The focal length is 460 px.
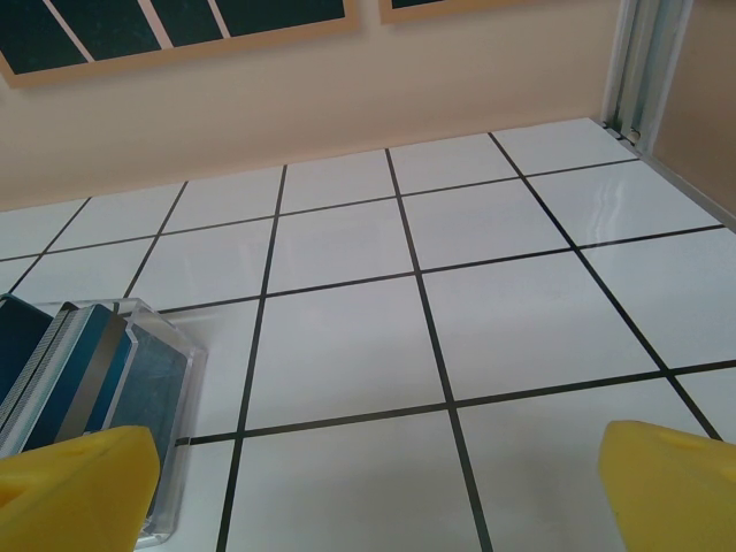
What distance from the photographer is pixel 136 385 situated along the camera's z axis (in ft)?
0.69

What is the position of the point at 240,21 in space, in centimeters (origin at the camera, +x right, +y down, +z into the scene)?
(-11.2, -22.9, 39.7)

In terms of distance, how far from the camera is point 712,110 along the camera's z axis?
0.36m

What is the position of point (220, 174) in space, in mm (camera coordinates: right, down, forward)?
(-154, -112, 474)

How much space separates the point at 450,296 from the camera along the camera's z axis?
26.7 centimetres

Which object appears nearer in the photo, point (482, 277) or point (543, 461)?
point (543, 461)

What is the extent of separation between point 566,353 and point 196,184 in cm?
36.2

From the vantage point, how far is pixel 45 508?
64 mm

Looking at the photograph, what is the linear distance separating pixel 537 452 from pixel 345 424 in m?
0.08

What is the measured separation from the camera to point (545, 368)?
219 mm

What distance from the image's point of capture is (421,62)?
42.6 centimetres

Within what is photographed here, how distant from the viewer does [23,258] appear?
374mm

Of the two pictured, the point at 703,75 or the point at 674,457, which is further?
the point at 703,75

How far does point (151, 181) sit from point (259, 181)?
0.14m

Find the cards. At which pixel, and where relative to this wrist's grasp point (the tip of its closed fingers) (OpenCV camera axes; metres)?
(75,368), offset (-0.121, 0.001, 0.090)

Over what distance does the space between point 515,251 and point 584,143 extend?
17.1 centimetres

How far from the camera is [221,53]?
1.348 ft

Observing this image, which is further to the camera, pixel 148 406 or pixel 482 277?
pixel 482 277
